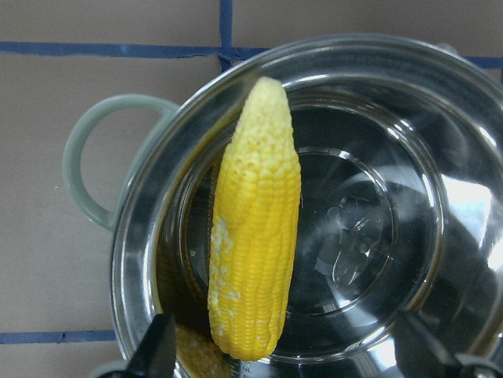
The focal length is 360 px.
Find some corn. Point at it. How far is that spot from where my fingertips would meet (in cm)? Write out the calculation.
Where the fingertips would meet: pixel (281, 321), depth ≈ 16.0 cm
Corn: pixel (257, 192), depth ≈ 17.4 cm
Forward = object depth - fingertip depth = 17.4 - 16.0 = 1.4 cm
Right of the fingertips ≈ -1.1 cm
Down from the fingertips ≈ -5.6 cm
Total distance = sqrt(forward^2 + right^2 + down^2) = sqrt(1.4^2 + (-1.1)^2 + (-5.6)^2) = 5.9 cm
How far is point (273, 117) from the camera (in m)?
0.169
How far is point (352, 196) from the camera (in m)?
0.279
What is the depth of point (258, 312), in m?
0.201
